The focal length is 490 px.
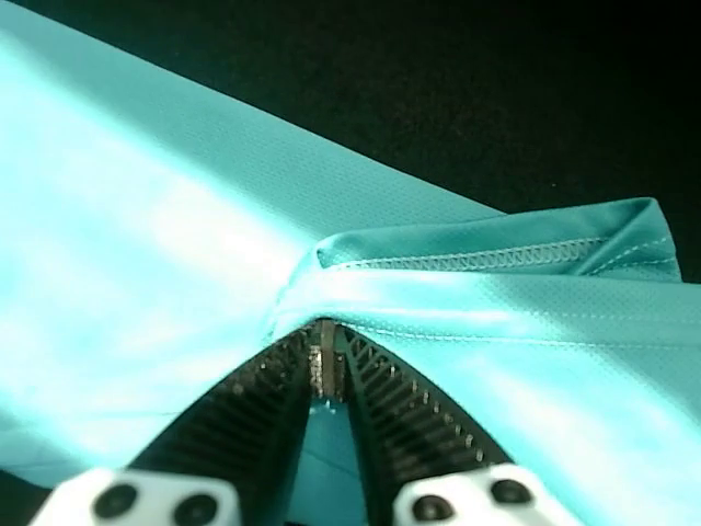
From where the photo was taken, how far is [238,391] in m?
0.102

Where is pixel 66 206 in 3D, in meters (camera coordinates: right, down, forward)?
(-0.087, -0.017, 0.145)

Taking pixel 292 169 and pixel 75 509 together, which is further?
pixel 292 169

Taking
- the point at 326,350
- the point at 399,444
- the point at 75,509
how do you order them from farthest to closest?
the point at 326,350 → the point at 399,444 → the point at 75,509

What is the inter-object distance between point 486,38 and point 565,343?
97 millimetres

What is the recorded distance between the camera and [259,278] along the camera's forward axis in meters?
0.144

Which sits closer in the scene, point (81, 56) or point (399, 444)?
point (399, 444)

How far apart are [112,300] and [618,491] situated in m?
0.150

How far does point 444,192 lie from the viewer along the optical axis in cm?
15.3

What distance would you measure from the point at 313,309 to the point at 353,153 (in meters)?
0.050

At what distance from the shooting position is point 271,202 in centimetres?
14.8

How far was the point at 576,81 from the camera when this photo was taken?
0.518 ft

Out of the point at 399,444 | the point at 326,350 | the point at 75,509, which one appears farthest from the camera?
the point at 326,350

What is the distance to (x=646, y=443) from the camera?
0.135 m

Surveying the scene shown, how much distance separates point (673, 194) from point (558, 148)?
0.039 meters

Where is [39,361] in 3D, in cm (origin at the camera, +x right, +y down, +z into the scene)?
(-9.1, 2.7, 13.9)

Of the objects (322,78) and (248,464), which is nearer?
(248,464)

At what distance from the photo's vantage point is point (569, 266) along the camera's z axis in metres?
0.143

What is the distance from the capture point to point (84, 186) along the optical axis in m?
0.146

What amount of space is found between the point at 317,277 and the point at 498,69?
3.46 inches

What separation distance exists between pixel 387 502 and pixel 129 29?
0.157 meters

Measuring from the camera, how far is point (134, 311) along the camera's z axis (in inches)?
5.59

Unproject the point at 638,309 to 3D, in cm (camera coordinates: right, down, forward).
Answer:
(7.6, 1.3, 13.7)
